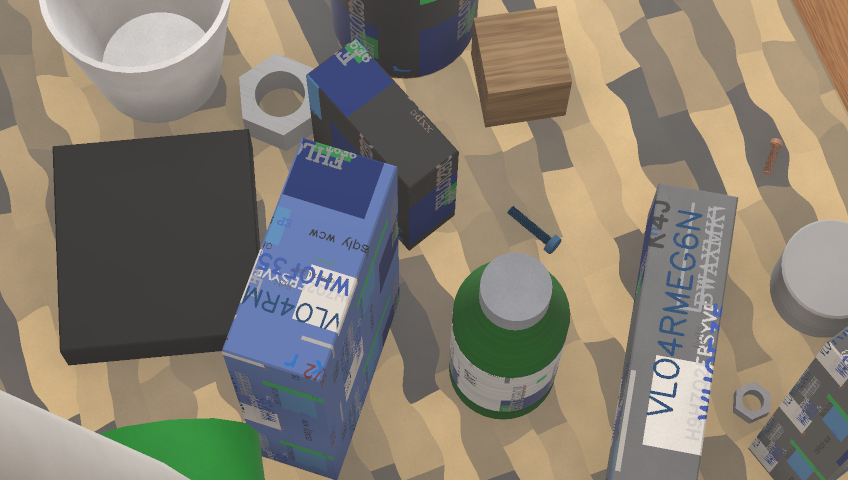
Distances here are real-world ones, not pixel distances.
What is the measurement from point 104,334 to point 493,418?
186mm

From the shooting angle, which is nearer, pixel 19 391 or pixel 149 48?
pixel 19 391

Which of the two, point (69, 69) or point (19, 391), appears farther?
point (69, 69)

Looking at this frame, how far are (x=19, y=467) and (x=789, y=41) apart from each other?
522 millimetres

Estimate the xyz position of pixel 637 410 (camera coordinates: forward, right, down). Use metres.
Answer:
(0.835, 0.096, 0.077)

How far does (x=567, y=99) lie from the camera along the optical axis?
91.2cm

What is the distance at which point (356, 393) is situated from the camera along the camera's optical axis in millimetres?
836

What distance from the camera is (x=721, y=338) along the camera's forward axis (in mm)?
892

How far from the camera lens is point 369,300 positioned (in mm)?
778

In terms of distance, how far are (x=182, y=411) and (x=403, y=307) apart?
4.58 inches

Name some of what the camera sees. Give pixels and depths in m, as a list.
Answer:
- box (317, 307): 0.713 m

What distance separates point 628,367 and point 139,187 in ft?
0.812

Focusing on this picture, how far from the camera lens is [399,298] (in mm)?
898

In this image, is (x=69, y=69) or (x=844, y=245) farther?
(x=69, y=69)

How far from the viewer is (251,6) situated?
0.950 m

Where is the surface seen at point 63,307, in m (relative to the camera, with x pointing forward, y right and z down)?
(0.869, -0.169, 0.032)

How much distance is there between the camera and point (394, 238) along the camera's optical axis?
2.620 feet

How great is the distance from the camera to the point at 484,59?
0.896 meters
